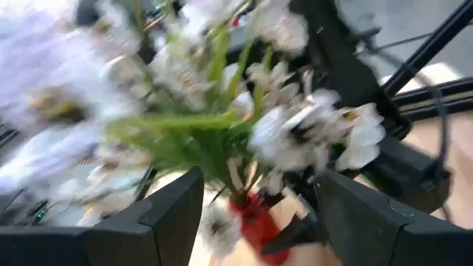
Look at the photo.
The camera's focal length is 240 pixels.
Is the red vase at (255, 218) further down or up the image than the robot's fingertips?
Down

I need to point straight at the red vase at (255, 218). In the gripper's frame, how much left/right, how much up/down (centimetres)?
0.9 centimetres to the right, 13.4 centimetres down

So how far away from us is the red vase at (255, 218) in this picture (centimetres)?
Approx. 28.3 centimetres

